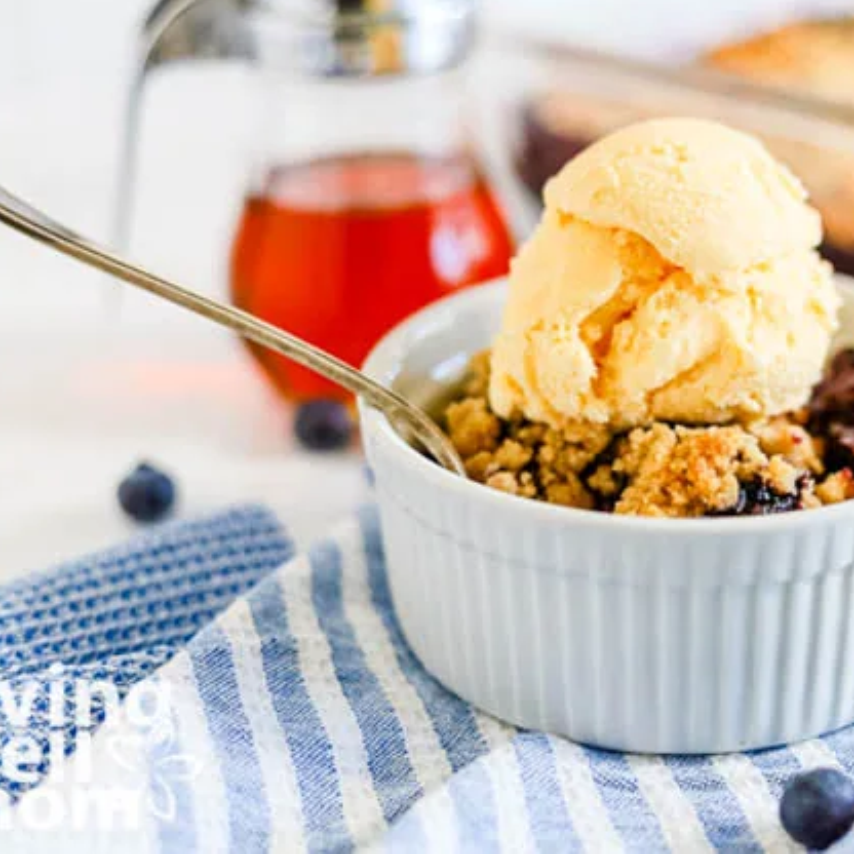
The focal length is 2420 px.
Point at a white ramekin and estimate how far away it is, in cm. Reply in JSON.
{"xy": [682, 579], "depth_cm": 37.3}
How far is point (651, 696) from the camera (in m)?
0.384
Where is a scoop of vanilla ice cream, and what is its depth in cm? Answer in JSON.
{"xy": [668, 284], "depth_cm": 39.8}
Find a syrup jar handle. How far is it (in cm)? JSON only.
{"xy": [167, 42], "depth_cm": 49.3}
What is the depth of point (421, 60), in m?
0.494
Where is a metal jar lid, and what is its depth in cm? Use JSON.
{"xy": [321, 5], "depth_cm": 48.0}
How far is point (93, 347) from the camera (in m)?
0.549
